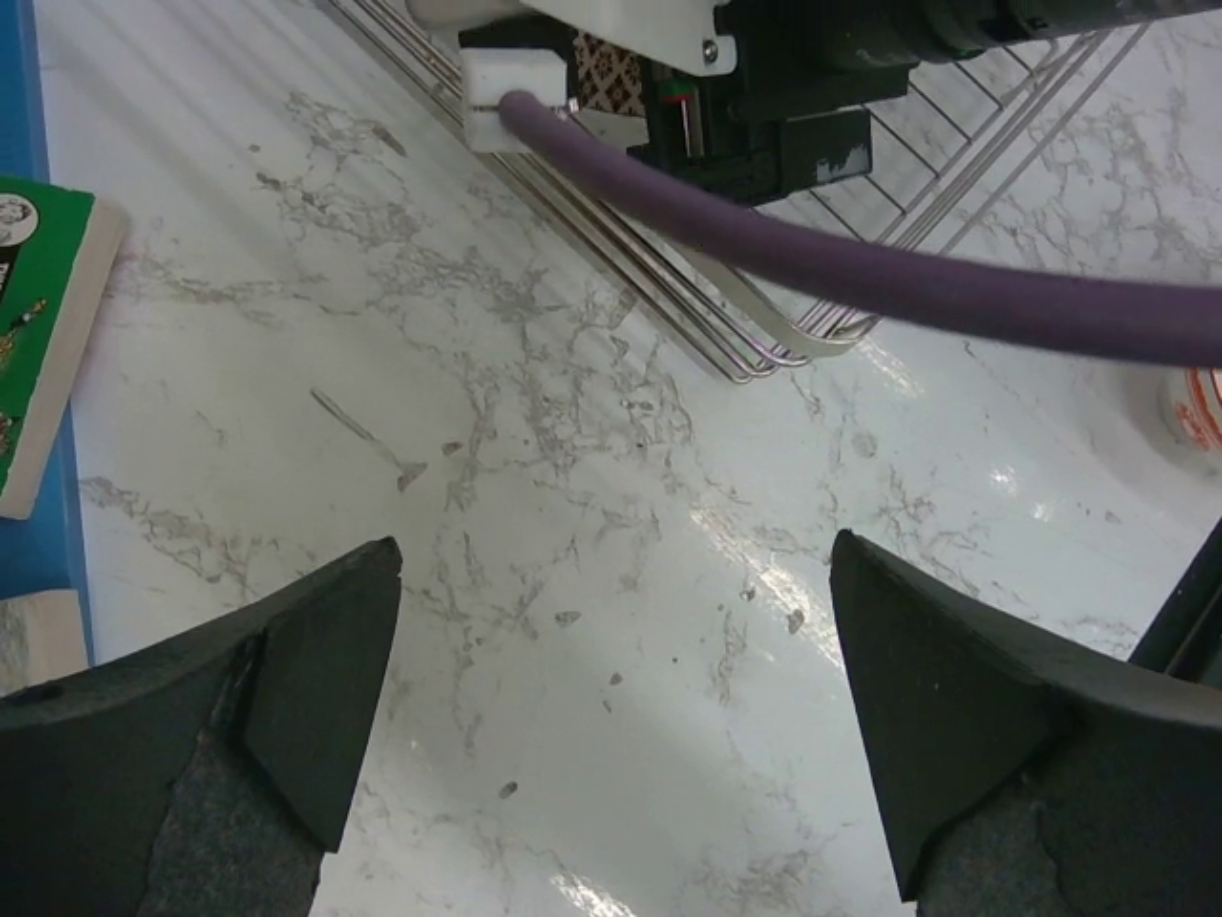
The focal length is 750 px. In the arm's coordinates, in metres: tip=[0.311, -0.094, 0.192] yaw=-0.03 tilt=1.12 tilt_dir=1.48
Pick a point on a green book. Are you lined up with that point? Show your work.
Green book: pixel (39, 325)
Where the gripper would land, going straight down: (571, 601)
Offset right in the image ≈ -0.206 m
Offset up in the image ≈ 0.100 m
Image right, in the arm's axes = (cos(yaw), sin(yaw)) = (cos(-0.03), sin(-0.03)) = (1.000, -0.030)
Image up, in the arm's axes = (-sin(yaw), cos(yaw)) = (0.030, 1.000)
Move = offset right × image right + offset up × image up = -0.206 × (1.000, -0.030) + 0.100 × (0.030, 1.000) = (-0.203, 0.106) m
Target = tip + move = (0.311, -0.094) + (-0.203, 0.106) = (0.108, 0.012) m
Length of the move = √((-0.203)² + 0.106²) = 0.229 m
Lined up (within 0.02 m)? 0.229 ≥ 0.02, so no
